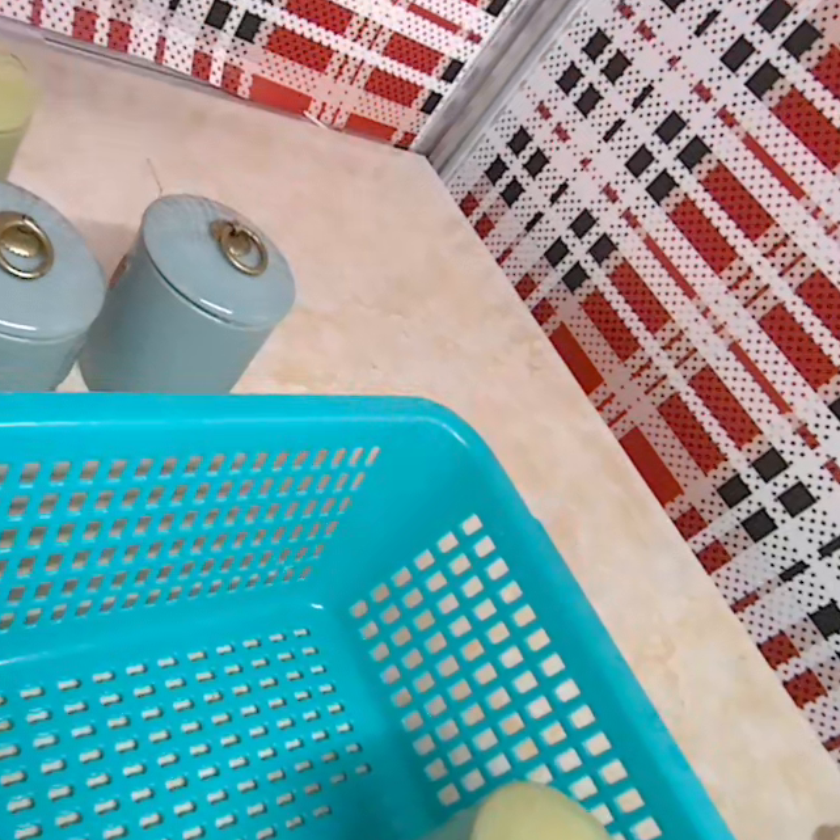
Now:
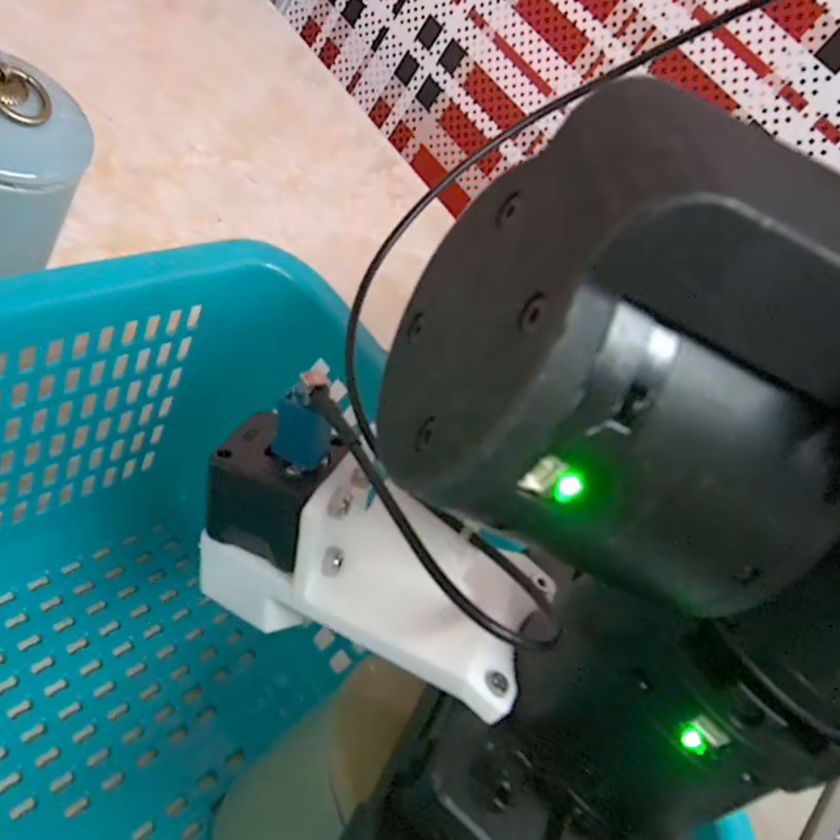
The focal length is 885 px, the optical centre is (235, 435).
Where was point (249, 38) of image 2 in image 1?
[414, 205]
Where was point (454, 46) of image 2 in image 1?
[605, 239]
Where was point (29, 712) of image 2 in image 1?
[174, 765]
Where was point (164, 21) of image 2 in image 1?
[342, 182]
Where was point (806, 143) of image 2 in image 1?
out of view
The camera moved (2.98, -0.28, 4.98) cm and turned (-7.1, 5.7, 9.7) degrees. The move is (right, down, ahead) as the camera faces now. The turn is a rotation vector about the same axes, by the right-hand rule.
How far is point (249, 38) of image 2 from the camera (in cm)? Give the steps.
Match in image 1: (414, 205)
Lens distortion: small, but non-square pixels can throw off triangulation
Depth by eye ~ 72.0 cm
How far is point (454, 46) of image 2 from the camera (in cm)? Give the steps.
Match in image 1: (605, 239)
Lens distortion: small, but non-square pixels can throw off triangulation
Depth by eye ~ 75.5 cm
